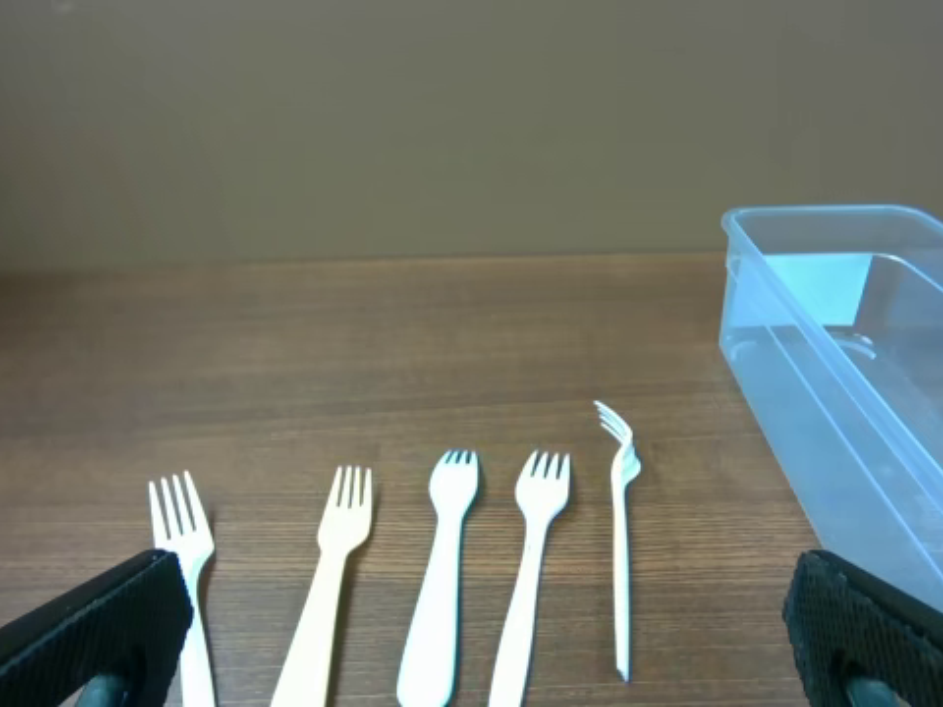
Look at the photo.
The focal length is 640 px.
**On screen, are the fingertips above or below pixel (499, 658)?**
above

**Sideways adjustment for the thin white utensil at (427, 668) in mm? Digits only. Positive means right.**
-26

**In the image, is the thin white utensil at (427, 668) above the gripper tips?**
no

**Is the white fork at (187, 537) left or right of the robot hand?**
left

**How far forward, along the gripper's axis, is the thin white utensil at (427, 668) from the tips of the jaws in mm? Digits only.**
106

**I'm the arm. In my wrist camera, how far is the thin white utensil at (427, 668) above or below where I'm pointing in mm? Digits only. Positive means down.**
157

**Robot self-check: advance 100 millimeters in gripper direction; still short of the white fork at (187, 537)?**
yes

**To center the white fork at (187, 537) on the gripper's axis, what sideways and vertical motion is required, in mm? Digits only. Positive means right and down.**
-156, 155

